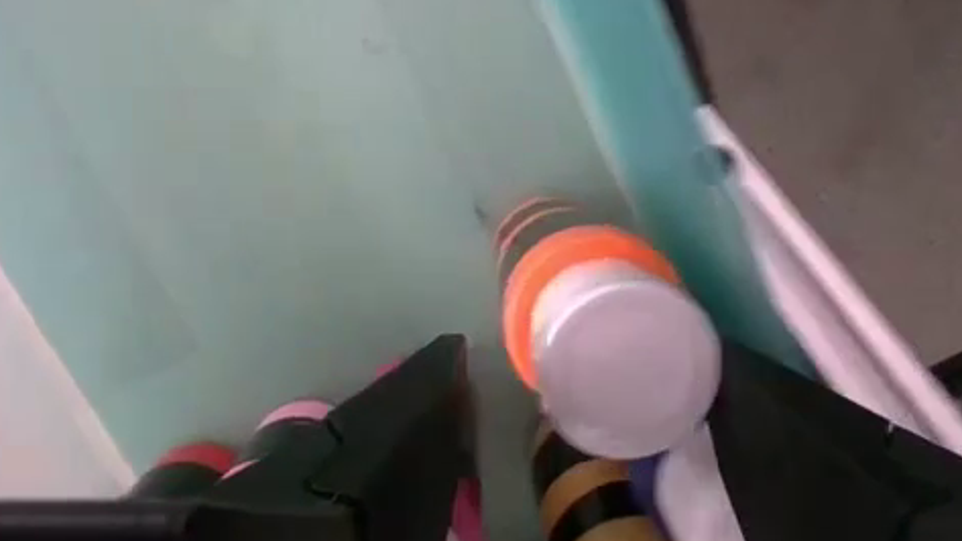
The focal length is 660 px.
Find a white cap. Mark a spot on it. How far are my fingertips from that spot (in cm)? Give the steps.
Where the fingertips would meet: at (588, 379), depth ≈ 11.0 cm
White cap: at (625, 336), depth ≈ 9.7 cm
Ahead = object depth − fingertip depth = 9.7 − 11.0 = -1.3 cm
Right of the fingertips ≈ 0.4 cm
Down from the fingertips ≈ -0.8 cm
Straight-line distance = √(ahead² + right² + down²) = √((-1.3)² + 0.4² + (-0.8)²) = 1.6 cm
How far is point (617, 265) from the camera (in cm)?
10.9
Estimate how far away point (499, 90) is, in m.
0.188
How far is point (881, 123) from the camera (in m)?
1.058
